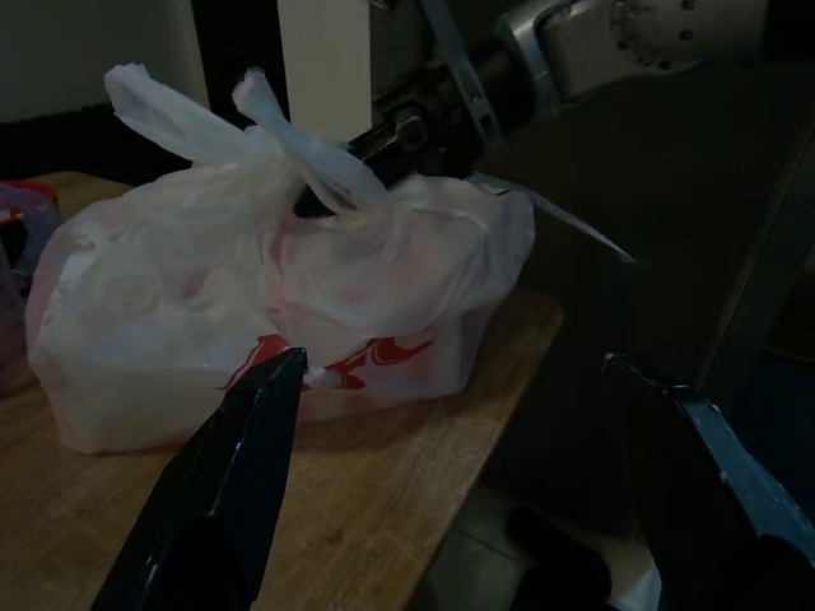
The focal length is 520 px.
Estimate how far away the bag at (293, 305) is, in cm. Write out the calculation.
True span ~ 23.7 cm
Endpoints: (64, 224), (471, 368)
Span in the image = sqrt((471 - 64)**2 + (368 - 224)**2) = 432 px
Depth = focal length * true span / span in the image = 520 * 23.7 / 432 = 28.5 cm
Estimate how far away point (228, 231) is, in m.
0.272
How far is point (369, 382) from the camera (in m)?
0.271
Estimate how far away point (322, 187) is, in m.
0.252
